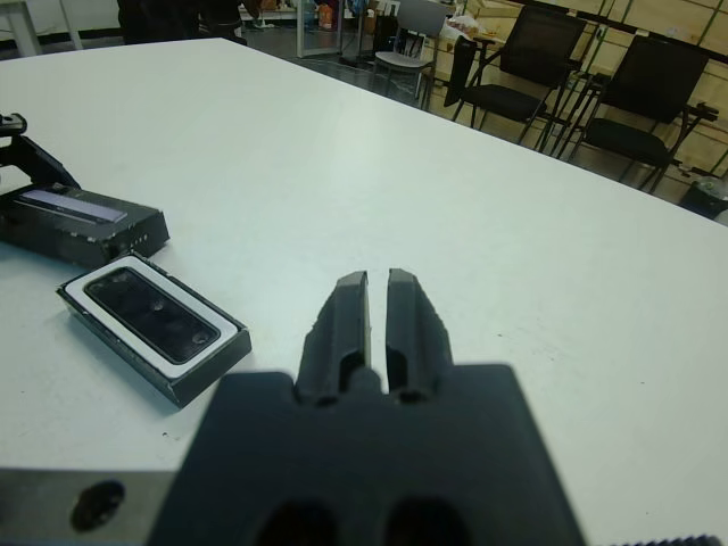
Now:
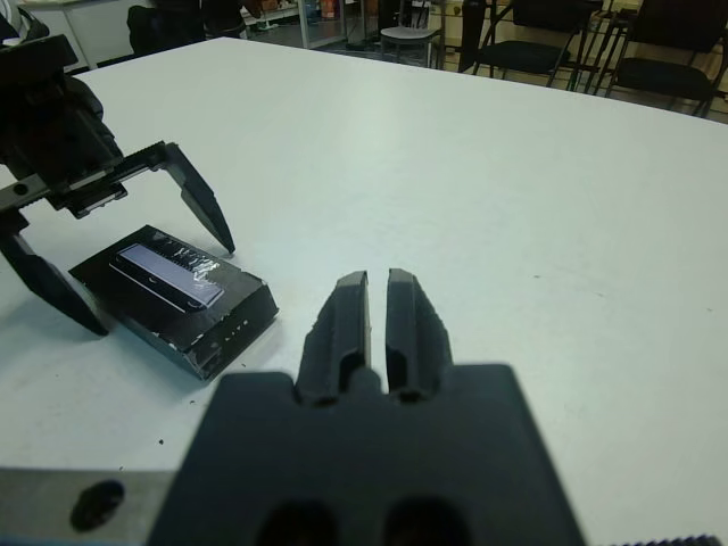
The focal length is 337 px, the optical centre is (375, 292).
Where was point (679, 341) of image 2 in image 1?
[609, 407]
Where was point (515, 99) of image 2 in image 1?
[493, 154]
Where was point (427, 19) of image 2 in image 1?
[420, 49]
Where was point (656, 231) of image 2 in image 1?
[600, 300]
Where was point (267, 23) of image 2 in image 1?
[263, 21]
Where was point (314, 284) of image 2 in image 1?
[289, 317]
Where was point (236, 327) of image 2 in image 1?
[214, 360]
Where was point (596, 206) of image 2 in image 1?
[552, 270]
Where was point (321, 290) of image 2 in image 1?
[295, 323]
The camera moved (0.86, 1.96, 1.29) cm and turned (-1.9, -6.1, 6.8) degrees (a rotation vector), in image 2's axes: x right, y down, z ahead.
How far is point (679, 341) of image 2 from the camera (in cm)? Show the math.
Same point in image 1: (609, 407)
Lens distortion: small
Without the rotation = (609, 407) rotated by (1.9, 6.1, -6.8) degrees = (677, 371)
Shift in y = 371 - 341 = 30 px
Pixels from centre = 371 - 292 = 79 px
Depth = (focal length * move down - pixels from centre * move ahead) / shift = (337 * 1.96 - 79 * 1.29) / 30 = (660.52 - 101.91) / 30 = 558.61 / 30 = 18.6 cm
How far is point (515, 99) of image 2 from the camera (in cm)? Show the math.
Same point in image 1: (493, 154)
Lens distortion: small
Without the rotation = (493, 154) rotated by (1.9, 6.1, -6.8) degrees = (518, 119)
Shift in y = 119 - 99 = 20 px
Pixels from centre = 119 - 292 = -173 px
Depth = (focal length * move down - pixels from centre * move ahead) / shift = (337 * 1.96 - (-173) * 1.29) / 20 = (660.52 - (-223.17)) / 20 = 883.69 / 20 = 44.2 cm
